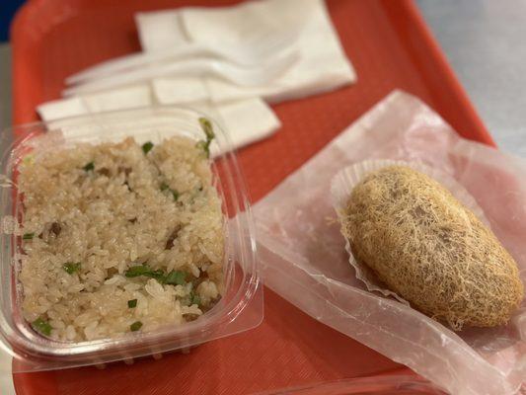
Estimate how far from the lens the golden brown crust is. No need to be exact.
~36 cm
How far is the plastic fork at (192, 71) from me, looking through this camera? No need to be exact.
~49 cm
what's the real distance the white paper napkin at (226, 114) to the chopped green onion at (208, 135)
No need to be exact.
~6 cm
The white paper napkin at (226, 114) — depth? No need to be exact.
~47 cm
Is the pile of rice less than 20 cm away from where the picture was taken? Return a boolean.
false
